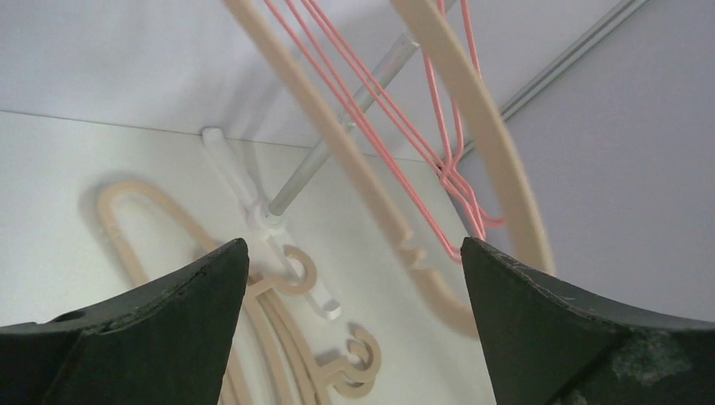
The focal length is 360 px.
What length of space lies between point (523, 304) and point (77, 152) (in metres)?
0.594

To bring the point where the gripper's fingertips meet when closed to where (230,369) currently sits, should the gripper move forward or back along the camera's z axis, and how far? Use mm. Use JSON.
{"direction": "forward", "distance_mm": 295}

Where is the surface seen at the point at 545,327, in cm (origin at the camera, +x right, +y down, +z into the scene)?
(4.3, 2.9, 8.3)

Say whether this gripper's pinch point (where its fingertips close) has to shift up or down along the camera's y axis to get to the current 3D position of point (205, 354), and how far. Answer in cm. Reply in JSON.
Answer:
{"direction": "down", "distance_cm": 2.7}

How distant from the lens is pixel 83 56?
17.28 inches

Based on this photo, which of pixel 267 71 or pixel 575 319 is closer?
pixel 575 319

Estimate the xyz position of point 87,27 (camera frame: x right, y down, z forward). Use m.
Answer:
(-0.315, -0.204, 0.415)

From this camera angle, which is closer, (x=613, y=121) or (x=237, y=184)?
(x=237, y=184)

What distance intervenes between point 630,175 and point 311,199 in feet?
2.064

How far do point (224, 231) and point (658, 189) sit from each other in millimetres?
785

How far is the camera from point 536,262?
0.573ft

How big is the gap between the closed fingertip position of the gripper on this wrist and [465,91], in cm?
8.8

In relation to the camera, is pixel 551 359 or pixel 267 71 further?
pixel 267 71

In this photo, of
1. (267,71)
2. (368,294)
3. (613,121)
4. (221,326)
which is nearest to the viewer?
(221,326)

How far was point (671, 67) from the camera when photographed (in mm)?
667

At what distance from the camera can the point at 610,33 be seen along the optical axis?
738 millimetres

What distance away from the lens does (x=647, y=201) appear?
0.690 metres

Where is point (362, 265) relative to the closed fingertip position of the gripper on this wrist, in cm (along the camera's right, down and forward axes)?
(0.8, 9.6, 52.1)

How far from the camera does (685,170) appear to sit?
65.0 centimetres

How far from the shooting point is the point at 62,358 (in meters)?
0.056

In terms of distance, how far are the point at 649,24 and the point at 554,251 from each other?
481 mm

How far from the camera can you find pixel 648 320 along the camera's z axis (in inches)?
2.55

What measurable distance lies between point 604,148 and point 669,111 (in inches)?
4.65

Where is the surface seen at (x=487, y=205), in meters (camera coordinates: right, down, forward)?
(0.335, 0.004, 0.943)

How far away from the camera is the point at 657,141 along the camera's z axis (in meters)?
0.679

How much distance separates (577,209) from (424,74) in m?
0.445

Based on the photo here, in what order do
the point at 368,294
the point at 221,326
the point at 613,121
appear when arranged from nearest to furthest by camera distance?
the point at 221,326, the point at 368,294, the point at 613,121
